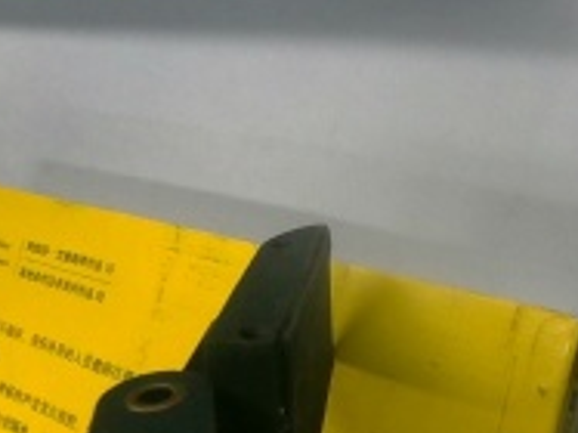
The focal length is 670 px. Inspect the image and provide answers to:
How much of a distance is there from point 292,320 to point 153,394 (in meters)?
0.02

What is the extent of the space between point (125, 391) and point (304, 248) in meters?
0.03

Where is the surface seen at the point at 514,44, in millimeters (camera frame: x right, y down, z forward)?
(43, -33, 125)

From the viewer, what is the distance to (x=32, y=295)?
0.15 meters

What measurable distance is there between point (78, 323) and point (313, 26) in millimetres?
80

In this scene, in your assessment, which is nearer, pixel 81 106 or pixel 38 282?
pixel 38 282

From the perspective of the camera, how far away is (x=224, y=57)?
167mm

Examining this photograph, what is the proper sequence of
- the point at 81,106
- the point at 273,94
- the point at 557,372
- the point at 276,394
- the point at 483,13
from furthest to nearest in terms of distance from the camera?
the point at 81,106 → the point at 273,94 → the point at 483,13 → the point at 557,372 → the point at 276,394

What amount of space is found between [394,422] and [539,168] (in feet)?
0.17

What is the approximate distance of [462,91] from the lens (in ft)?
0.42

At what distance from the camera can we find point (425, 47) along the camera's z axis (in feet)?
0.45

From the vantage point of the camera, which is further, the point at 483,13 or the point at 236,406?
the point at 483,13

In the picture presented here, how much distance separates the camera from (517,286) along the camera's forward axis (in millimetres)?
113

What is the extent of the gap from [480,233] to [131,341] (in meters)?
0.07

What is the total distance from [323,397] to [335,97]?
6.8 centimetres

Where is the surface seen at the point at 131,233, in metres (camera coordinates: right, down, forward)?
(-0.030, 0.003, 0.138)

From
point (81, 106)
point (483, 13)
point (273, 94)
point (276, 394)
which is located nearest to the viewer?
point (276, 394)

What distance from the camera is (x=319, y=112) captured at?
0.15 meters

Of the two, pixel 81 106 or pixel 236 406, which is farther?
pixel 81 106

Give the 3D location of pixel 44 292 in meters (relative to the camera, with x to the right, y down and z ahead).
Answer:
(-0.049, 0.016, 0.147)

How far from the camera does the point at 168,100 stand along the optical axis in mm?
173

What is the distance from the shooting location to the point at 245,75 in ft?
0.53

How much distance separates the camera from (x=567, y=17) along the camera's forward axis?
12.0 centimetres
